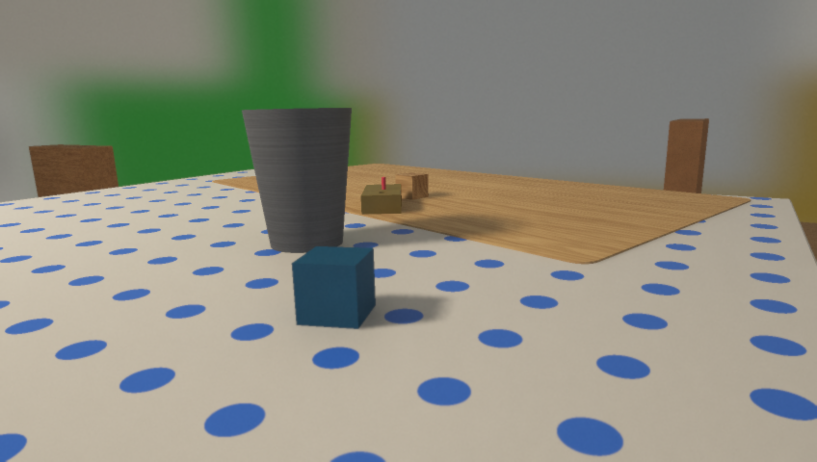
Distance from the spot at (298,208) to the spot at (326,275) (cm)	14.9 cm
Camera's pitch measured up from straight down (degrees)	77 deg
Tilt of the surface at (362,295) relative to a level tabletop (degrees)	90 deg
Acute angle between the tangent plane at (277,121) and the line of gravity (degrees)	7 deg
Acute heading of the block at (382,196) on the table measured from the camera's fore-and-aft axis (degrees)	0 deg
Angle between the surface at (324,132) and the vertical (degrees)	7 deg
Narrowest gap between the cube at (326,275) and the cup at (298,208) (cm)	10.9 cm
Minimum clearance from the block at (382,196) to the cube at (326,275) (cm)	25.5 cm
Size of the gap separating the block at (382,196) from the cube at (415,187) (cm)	1.1 cm
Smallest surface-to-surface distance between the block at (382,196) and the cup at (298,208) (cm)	8.8 cm
